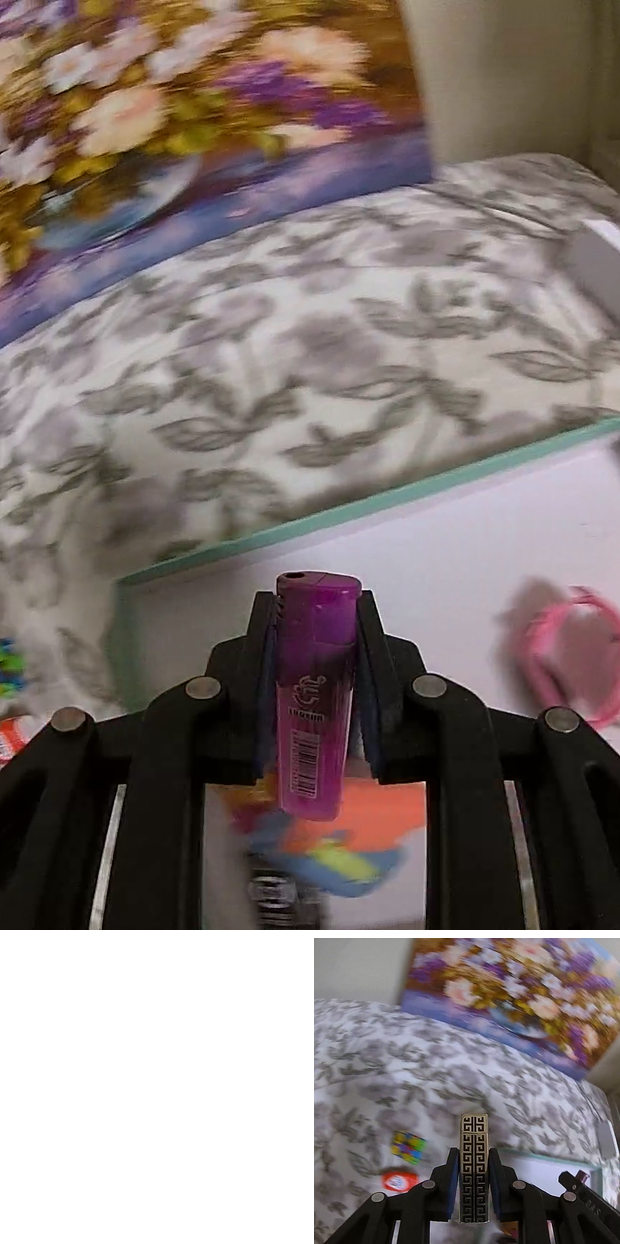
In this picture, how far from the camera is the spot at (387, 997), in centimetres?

42.1 centimeters

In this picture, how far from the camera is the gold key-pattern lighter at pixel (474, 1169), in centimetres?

10.1 centimeters

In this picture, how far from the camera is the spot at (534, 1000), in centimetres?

33.1 centimeters

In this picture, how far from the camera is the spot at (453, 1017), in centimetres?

39.8 centimeters

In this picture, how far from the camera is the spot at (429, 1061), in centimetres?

32.6 centimeters

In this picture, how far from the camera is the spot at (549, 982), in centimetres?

28.9 centimeters

